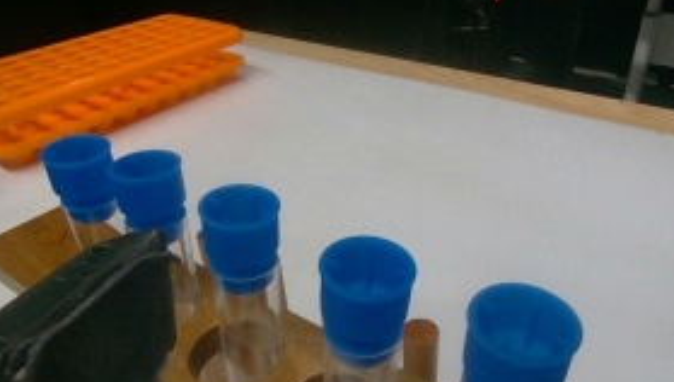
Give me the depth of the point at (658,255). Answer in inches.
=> Around 10.5 inches
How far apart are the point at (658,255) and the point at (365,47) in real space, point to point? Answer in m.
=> Around 1.516 meters
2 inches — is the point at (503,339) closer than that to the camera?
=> No
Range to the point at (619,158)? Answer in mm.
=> Around 355 millimeters
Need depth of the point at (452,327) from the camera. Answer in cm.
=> Around 23.9 centimeters
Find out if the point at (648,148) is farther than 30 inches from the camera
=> No
